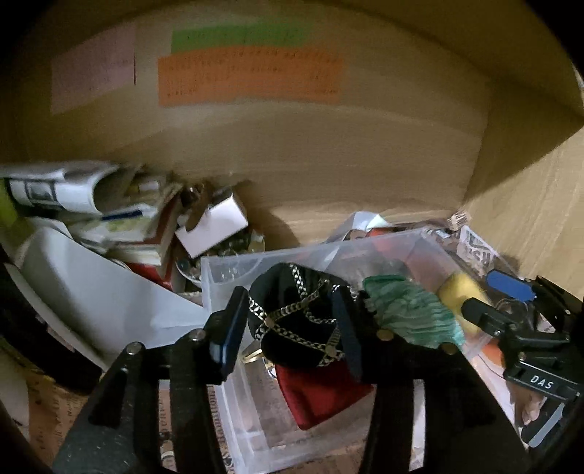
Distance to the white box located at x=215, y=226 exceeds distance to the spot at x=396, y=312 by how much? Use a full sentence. The depth offset of the white box located at x=215, y=226 relative to the spot at x=396, y=312 is 50 mm.
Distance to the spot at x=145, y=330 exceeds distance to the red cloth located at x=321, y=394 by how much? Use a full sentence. The depth offset of the spot at x=145, y=330 relative to the red cloth located at x=321, y=394 is 37 mm.
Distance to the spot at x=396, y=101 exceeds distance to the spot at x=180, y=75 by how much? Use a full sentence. The depth offset of the spot at x=396, y=101 relative to the spot at x=180, y=75 is 63 mm.
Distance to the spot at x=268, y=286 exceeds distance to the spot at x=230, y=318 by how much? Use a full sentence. The depth offset of the spot at x=268, y=286 relative to the spot at x=230, y=318 is 71 mm.
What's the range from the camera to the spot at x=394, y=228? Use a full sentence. The depth of the spot at x=394, y=228 is 375 mm.
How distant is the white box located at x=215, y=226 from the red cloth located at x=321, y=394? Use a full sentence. Going straight from the red cloth located at x=321, y=394 to the white box located at x=215, y=226 covers 176 mm.
